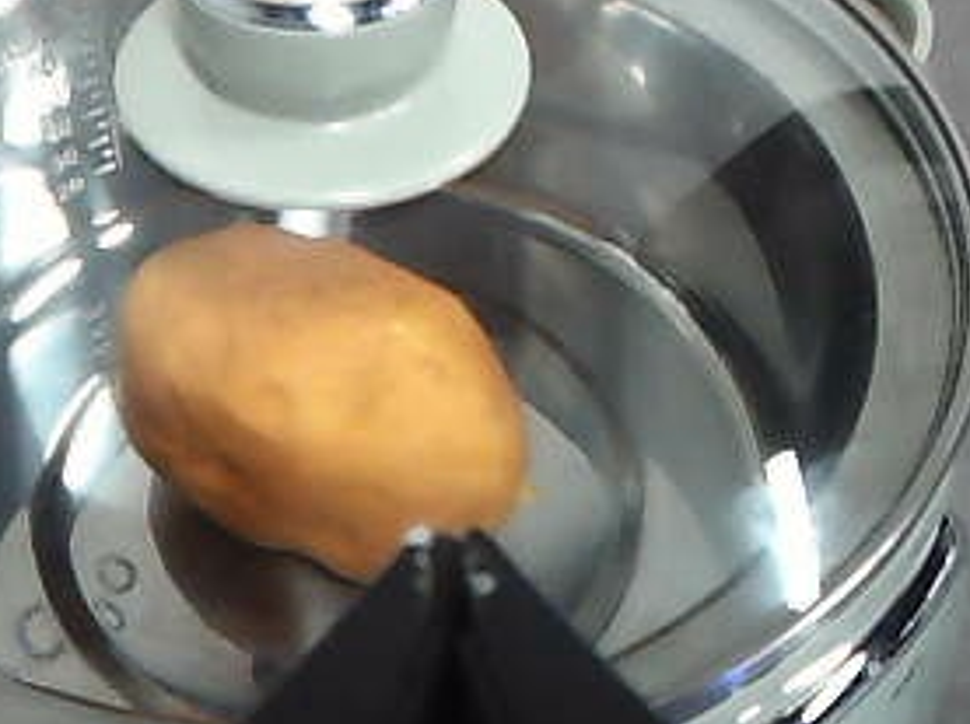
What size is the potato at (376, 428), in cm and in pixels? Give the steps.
Physical size ~ 8.8 cm
Edge pixels: (122, 302), (517, 499)
Size in pixels = sqrt((517 - 122)**2 + (499 - 302)**2) = 441 px
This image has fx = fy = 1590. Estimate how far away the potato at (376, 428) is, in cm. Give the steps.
Distance from the camera = focal length * physical size / size in pixels = 1590 * 8.8 / 441 = 31.7 cm
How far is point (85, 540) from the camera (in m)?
0.35
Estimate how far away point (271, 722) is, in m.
0.10
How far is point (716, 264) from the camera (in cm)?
35.9
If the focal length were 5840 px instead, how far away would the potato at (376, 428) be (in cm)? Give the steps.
Distance from the camera = focal length * physical size / size in pixels = 5840 * 8.8 / 441 = 116.5 cm
